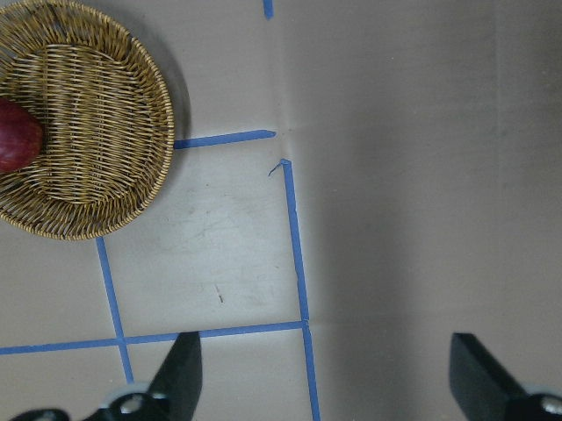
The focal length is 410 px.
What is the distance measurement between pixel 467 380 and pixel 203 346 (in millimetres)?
454

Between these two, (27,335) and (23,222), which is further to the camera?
(27,335)

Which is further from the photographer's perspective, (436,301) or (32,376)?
(32,376)

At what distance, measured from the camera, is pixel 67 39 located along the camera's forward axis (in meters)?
0.440

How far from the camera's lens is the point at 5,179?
18.64 inches

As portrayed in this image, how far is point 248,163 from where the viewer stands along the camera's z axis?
472 mm

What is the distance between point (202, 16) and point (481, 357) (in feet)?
1.409

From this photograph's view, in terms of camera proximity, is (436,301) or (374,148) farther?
(436,301)

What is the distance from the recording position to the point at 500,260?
487mm

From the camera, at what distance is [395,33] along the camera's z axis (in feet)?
1.420

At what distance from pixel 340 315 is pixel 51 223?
360mm

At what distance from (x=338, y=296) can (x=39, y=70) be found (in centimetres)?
43.0

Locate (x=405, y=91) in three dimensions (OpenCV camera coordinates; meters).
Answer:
(0.127, -0.129, 0.446)

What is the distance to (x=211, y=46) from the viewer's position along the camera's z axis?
0.444 metres

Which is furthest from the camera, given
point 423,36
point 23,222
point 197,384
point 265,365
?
point 265,365

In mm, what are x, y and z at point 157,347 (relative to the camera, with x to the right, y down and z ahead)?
(-170, 179, 531)

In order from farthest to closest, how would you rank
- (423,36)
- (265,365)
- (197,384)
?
(265,365)
(423,36)
(197,384)

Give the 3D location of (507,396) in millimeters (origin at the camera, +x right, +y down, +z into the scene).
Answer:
(55, 47, 102)

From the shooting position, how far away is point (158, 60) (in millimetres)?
449

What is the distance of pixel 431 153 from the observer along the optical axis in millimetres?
461

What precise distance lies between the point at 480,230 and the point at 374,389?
24.4 cm

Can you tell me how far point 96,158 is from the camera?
0.472 m

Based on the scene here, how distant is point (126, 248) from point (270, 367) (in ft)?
0.773
